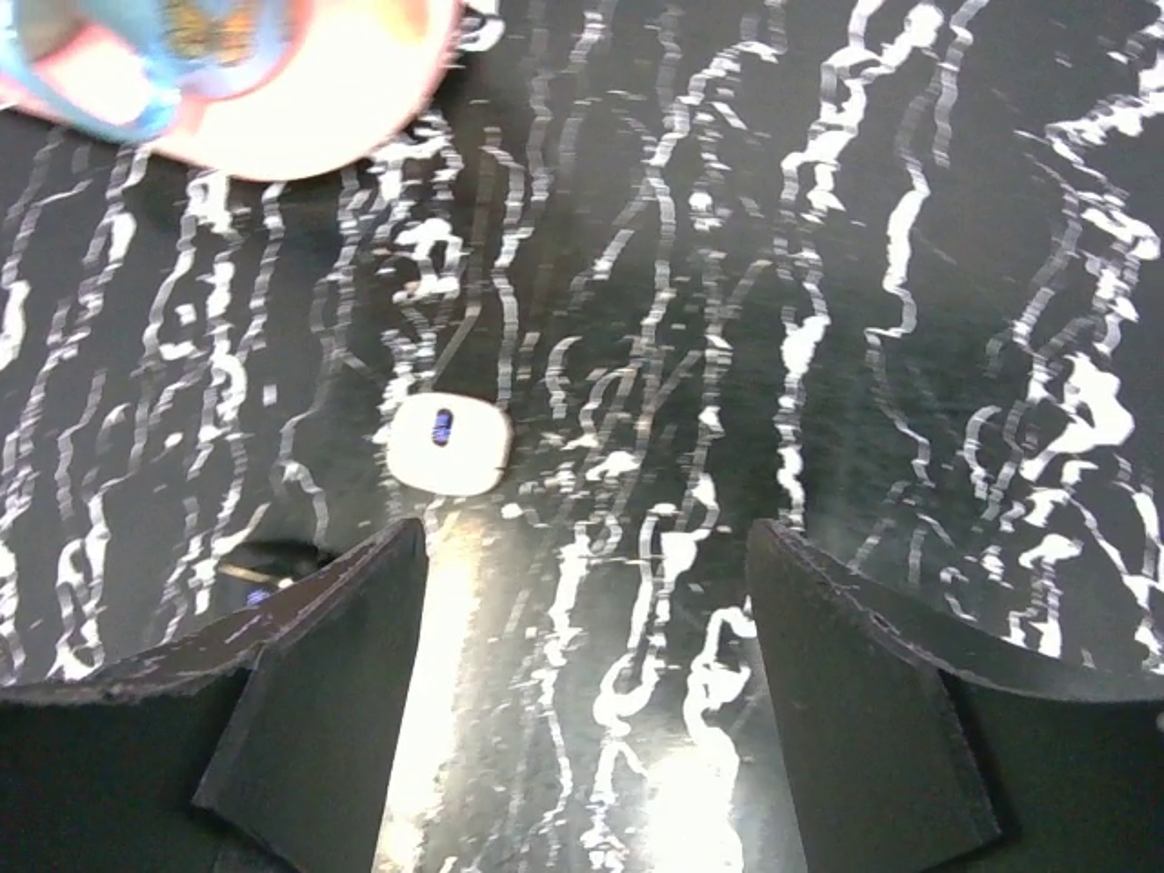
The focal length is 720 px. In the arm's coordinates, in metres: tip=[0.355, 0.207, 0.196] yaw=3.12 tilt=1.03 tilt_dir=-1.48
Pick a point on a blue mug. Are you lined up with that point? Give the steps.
Blue mug: pixel (211, 50)
Spot straight below the gripper: (661, 546)
Gap right in the picture ~ -0.189 m
Gap up in the picture ~ 0.222 m
Picture right, in the arm's axes = (cos(yaw), sin(yaw)) = (cos(3.12), sin(3.12)) = (-1.000, 0.022)
Picture up, in the arm's axes = (-sin(yaw), cos(yaw)) = (-0.022, -1.000)
Move = gap right * picture right + gap up * picture up = -0.189 * (-1.000, 0.022) + 0.222 * (-0.022, -1.000) = (0.184, -0.226) m
New position = tip + move = (0.355, 0.207) + (0.184, -0.226) = (0.539, -0.019) m
Distance to move = sqrt(0.184**2 + (-0.226)**2) = 0.291 m
Lined up (within 0.02 m)? 0.291 >= 0.02, so no
